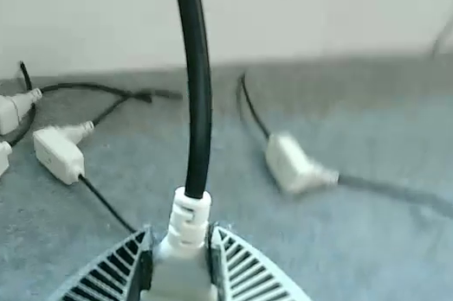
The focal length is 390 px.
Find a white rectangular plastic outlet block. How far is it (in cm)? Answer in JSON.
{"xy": [56, 152], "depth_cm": 32.8}
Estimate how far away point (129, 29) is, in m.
0.44
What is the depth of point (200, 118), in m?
0.12
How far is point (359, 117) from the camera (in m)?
0.47
